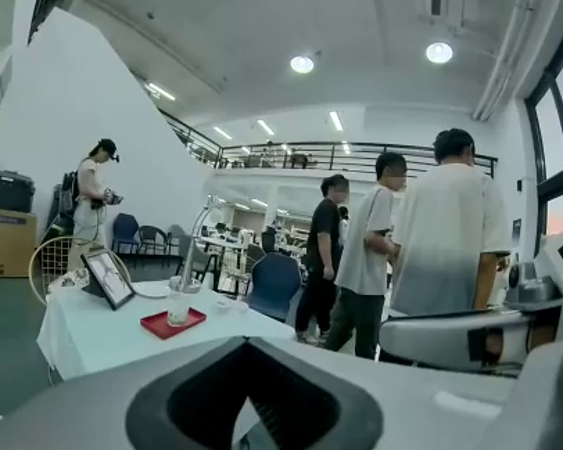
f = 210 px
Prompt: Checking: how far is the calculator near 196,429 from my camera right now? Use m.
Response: Not in this picture.

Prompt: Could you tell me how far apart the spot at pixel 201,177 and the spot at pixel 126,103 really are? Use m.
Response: Around 2.0 m.

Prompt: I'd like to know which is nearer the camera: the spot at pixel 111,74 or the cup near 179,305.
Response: The cup near 179,305.

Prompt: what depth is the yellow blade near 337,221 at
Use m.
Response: Can't see any yellow blade.

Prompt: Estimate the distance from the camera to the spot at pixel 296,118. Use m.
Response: Around 5.2 m.

